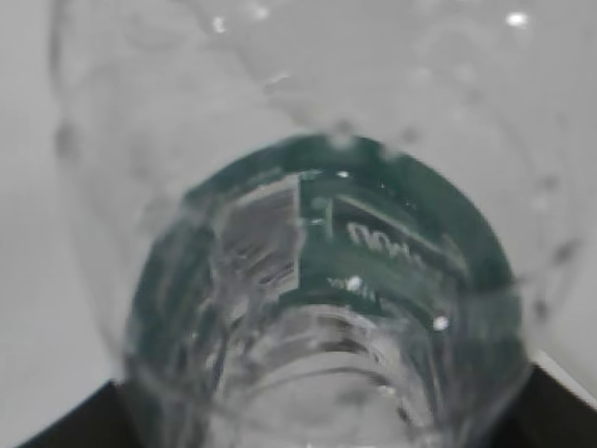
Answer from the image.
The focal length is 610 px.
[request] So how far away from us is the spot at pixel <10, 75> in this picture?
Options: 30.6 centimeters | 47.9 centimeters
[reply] 47.9 centimeters
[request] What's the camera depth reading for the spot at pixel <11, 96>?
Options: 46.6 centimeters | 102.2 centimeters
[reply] 46.6 centimeters
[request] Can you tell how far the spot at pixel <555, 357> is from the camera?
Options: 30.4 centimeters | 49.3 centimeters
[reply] 49.3 centimeters
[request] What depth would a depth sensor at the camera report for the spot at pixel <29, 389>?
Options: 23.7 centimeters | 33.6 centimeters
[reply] 33.6 centimeters
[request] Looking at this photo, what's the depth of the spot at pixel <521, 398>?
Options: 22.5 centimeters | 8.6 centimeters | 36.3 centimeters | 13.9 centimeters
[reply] 8.6 centimeters
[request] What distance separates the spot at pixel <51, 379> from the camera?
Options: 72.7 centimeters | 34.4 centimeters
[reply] 34.4 centimeters
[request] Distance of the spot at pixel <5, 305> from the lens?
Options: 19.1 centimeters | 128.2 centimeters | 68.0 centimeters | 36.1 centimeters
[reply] 36.1 centimeters
